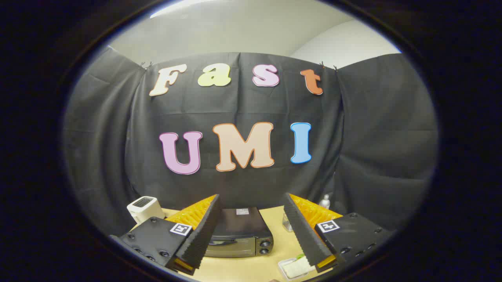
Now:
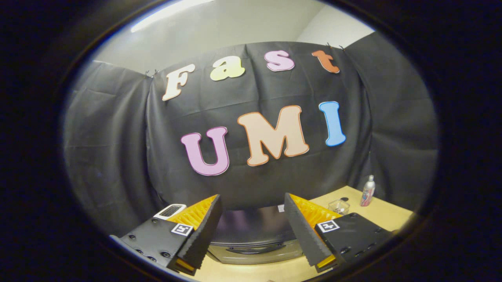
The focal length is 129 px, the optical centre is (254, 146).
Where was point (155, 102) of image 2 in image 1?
[143, 95]
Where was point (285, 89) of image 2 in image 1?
[263, 105]
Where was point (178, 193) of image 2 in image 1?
[150, 186]
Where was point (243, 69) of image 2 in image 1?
[229, 79]
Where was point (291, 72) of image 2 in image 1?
[273, 89]
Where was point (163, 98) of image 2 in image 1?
[150, 93]
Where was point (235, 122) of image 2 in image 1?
[211, 129]
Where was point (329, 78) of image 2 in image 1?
[309, 100]
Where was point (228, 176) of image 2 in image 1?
[197, 177]
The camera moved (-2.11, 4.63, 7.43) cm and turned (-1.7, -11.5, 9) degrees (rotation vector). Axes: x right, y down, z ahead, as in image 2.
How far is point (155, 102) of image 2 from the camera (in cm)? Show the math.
Match in image 1: (143, 95)
Lens distortion: too large to triangulate
Estimated depth ≈ 69.2 cm
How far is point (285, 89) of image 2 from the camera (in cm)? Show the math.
Match in image 1: (263, 105)
Lens distortion: too large to triangulate
Estimated depth ≈ 68.4 cm
